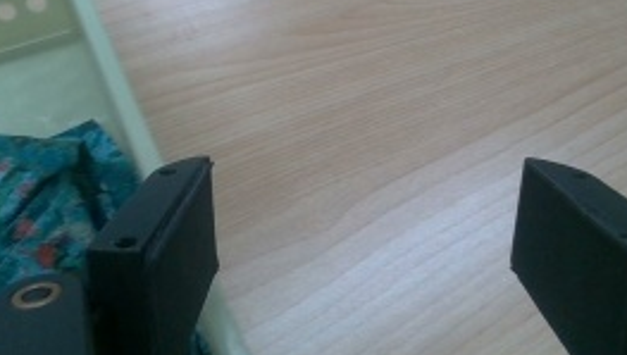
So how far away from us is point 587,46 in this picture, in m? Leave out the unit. 0.277
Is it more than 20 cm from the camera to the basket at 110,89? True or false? false
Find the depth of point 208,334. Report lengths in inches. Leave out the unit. 4.1
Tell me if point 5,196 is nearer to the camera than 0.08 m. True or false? false
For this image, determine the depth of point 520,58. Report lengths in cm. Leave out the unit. 27.1
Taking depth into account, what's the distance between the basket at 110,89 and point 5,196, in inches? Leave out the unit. 2.2
